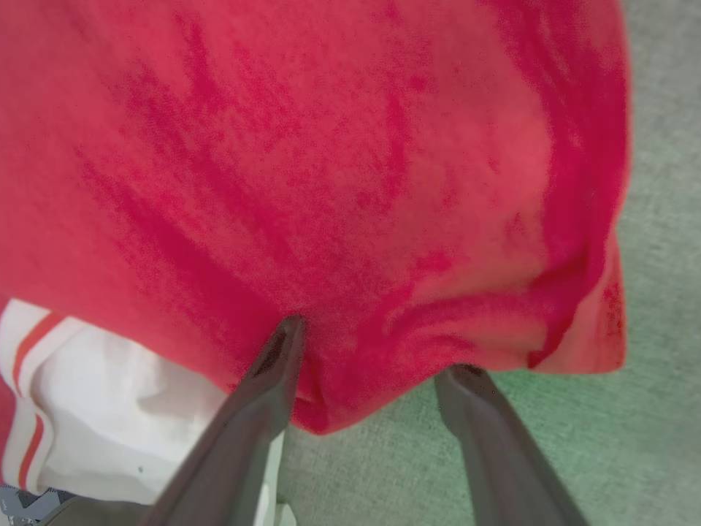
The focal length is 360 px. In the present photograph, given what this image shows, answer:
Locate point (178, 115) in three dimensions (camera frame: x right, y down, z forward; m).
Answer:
(-0.045, -0.038, 0.094)

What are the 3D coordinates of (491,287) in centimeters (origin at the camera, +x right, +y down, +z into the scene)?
(3.6, 0.6, 9.2)

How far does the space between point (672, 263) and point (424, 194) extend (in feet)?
0.184

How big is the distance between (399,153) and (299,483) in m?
0.104

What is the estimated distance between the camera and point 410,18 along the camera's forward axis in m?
0.080

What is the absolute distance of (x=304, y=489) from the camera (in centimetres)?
11.5

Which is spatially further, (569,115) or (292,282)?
(292,282)

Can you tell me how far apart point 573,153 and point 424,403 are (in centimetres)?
7.3

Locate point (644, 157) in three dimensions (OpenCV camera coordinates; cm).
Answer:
(6.1, -2.2, 7.2)

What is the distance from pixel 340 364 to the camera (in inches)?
4.00

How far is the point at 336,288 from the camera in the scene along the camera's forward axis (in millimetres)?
100

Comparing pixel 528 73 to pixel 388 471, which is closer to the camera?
pixel 528 73

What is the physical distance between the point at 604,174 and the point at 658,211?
0.013 m

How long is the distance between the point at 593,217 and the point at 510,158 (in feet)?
0.078

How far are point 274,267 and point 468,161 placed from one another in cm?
5.8

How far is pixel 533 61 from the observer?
78mm

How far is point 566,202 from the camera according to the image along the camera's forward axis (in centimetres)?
8.5

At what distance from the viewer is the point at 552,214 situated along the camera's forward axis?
0.086m

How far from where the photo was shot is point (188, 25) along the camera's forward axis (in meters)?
0.086

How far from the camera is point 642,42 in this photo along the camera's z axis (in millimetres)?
67

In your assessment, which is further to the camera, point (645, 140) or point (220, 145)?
point (220, 145)
